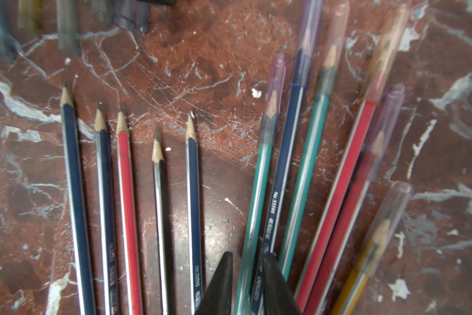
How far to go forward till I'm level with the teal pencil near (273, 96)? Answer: About 0.045 metres, forward only.
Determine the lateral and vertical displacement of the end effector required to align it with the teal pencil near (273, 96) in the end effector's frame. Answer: Go 0.015 metres right and 0.072 metres up.
